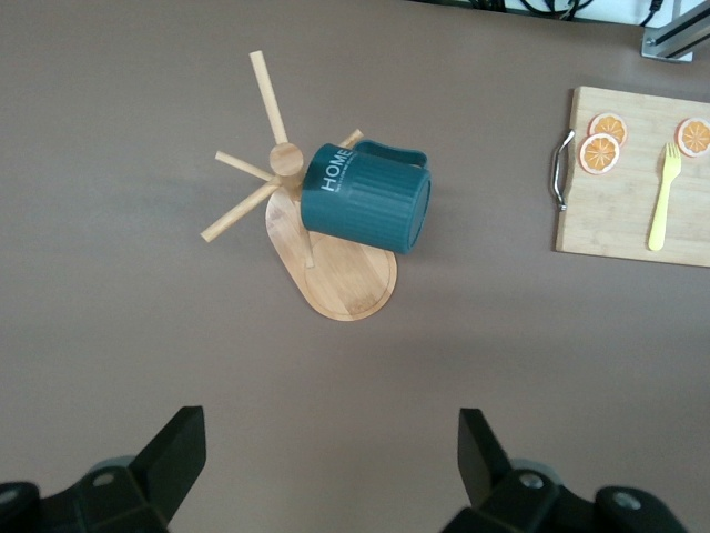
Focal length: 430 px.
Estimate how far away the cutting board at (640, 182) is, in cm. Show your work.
Actual size ≈ 23.8 cm
Endpoints: (632, 258), (651, 96)
Size in pixels = √((651 − 632)² + (258 − 96)²) = 163 px
Depth = focal length × actual size / size in pixels = 430 × 23.8 / 163 = 62.8 cm
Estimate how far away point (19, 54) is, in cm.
55.1
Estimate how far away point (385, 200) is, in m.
0.35
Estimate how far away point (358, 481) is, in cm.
62.8
